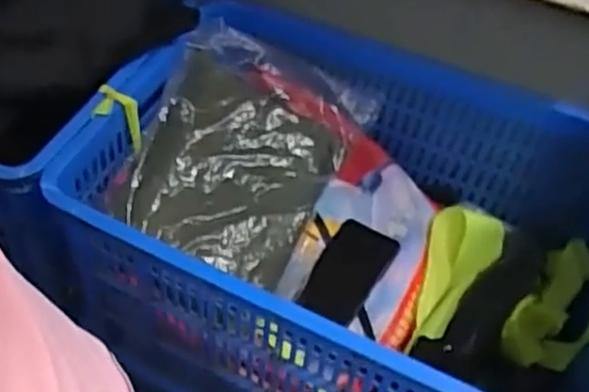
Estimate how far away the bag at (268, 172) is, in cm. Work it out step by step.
Opposite edges: (290, 56), (197, 259)
Physical size ≈ 27.8 cm
Apparent size = √((290 − 197)² + (259 − 56)²) = 223 px
Focal length ≈ 730 px
Distance = focal length × physical size ÷ apparent size = 730 × 27.8 ÷ 223 = 91.0 cm
